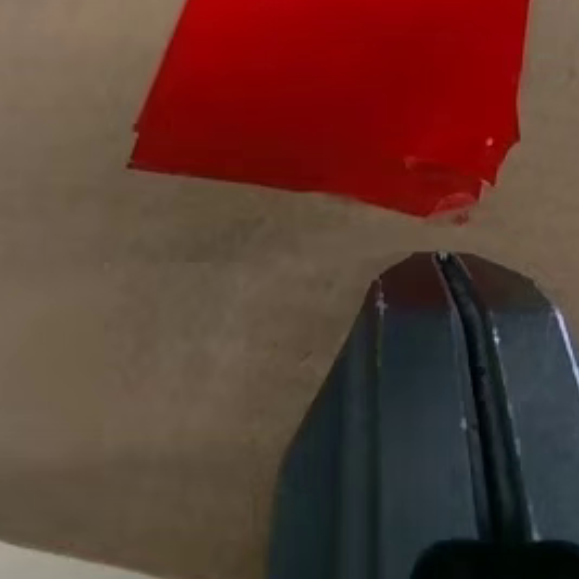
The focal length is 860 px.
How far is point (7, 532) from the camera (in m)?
0.089
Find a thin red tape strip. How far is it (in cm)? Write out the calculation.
Pixel: (345, 53)
Opposite edges: (176, 28), (517, 85)
Span in the image = sqrt((517 - 176)**2 + (85 - 28)**2) = 346 px
Physical span ~ 4.6 cm
Distance from the camera = focal length * physical span / span in the image = 860 * 4.6 / 346 = 11.4 cm
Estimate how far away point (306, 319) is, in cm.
9.9
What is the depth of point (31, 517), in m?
0.089
